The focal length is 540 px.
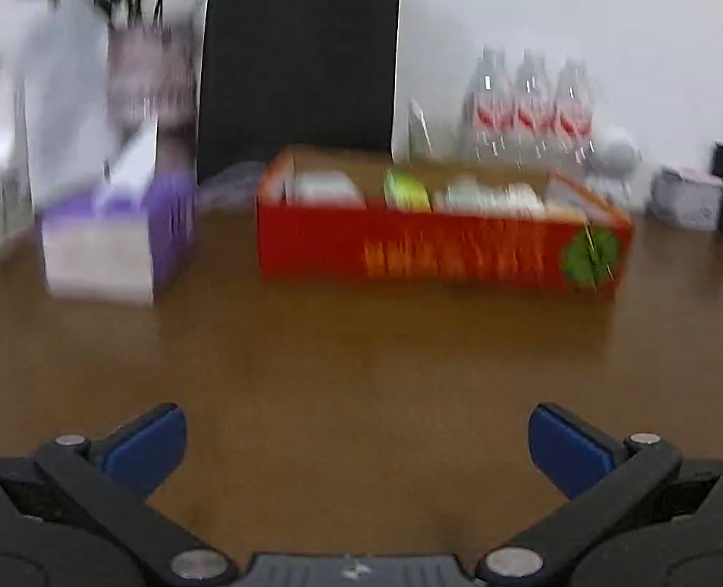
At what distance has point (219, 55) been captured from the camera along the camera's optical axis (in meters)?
0.62

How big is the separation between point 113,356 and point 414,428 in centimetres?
19.5

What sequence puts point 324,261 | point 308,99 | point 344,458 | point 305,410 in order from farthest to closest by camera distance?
point 308,99, point 324,261, point 305,410, point 344,458

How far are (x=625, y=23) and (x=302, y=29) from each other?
49.6 cm

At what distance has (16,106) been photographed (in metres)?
0.44

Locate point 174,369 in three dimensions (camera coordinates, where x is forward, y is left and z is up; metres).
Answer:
(0.315, 0.115, -0.047)

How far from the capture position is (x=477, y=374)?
1.086ft

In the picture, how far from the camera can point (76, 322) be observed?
1.171 feet

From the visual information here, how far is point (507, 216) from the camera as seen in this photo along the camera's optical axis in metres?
0.42

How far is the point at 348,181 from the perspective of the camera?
0.62m

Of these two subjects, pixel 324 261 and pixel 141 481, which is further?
pixel 324 261

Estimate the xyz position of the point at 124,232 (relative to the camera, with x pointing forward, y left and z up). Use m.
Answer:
(0.376, 0.178, 0.045)

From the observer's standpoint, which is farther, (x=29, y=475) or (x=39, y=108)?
(x=39, y=108)

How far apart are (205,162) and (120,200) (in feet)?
1.01

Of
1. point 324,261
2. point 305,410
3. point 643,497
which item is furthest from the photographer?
point 324,261

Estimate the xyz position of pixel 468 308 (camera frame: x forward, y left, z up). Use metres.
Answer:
(0.418, -0.084, -0.012)

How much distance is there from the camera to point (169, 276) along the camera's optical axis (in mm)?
431

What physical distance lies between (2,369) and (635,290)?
532 mm

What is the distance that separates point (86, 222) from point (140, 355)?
12.4 cm

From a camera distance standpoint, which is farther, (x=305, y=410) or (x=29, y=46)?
(x=29, y=46)

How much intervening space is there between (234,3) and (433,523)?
0.63 meters

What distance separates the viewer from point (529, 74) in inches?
27.83

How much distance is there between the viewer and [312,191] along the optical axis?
1.867 feet
